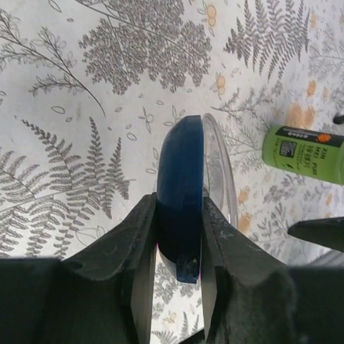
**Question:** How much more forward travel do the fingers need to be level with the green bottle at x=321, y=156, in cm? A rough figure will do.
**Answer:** I'd say 14 cm.

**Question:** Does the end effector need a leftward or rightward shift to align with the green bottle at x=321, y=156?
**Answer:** Right, that's it.

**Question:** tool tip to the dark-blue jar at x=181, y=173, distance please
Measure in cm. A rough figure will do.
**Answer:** approx 3 cm

